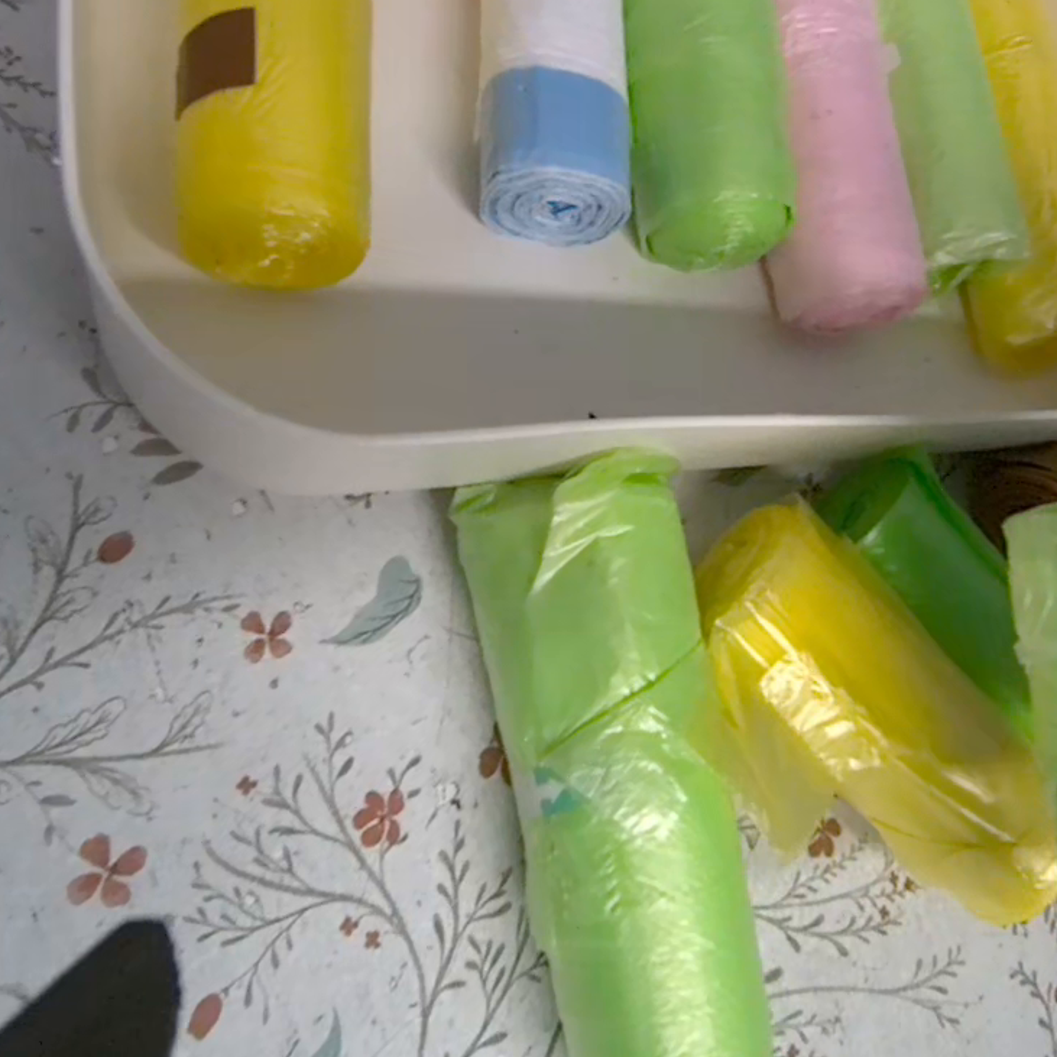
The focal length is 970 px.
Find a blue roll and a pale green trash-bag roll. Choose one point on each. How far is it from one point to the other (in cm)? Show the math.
Blue roll: at (551, 116), depth ≈ 25.9 cm
Pale green trash-bag roll: at (570, 544), depth ≈ 23.6 cm
Offset in the image plane ≈ 10.4 cm
Depth offset = 25.9 - 23.6 = 2.3 cm
Distance = sqrt(offset in the image plane^2 + depth offset^2) = sqrt(10.4^2 + 2.3^2) = 10.7 cm
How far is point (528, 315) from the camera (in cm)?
28.8
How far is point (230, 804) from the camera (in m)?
0.220
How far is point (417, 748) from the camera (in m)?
0.244
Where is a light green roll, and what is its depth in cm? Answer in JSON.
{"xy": [715, 171], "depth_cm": 28.0}
